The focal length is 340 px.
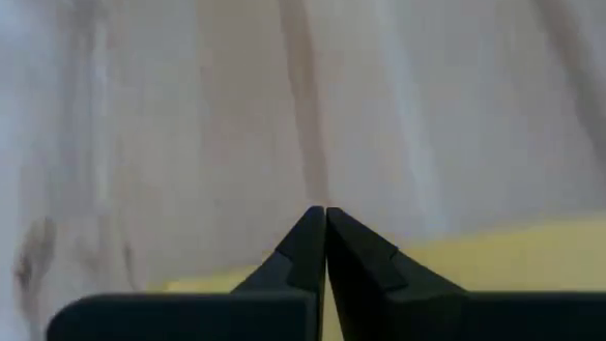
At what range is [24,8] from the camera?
0.582ft

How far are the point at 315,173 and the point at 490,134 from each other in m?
0.08

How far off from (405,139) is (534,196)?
5.6 centimetres

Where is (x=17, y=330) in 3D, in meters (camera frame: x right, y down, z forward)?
(-0.122, 0.068, 0.138)

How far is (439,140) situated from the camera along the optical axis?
0.15 metres

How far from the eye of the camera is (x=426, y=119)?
149 mm

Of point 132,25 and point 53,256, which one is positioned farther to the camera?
point 132,25

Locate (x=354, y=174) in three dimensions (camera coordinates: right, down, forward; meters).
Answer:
(0.022, 0.002, 0.146)

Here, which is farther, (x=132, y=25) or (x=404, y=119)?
(x=132, y=25)

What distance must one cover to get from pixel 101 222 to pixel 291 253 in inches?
4.56

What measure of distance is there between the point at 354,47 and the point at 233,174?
0.271ft

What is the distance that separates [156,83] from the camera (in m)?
0.16

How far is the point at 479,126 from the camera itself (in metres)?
0.15

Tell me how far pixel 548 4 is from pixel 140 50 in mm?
198

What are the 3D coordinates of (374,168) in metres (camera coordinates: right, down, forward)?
(0.031, -0.001, 0.146)

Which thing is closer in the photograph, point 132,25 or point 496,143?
point 496,143

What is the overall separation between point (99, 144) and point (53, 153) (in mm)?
24

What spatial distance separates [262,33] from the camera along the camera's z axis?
0.17 metres

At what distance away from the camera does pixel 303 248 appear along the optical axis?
0.07 meters

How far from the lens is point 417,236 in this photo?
138mm

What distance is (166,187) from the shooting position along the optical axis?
14.9 cm
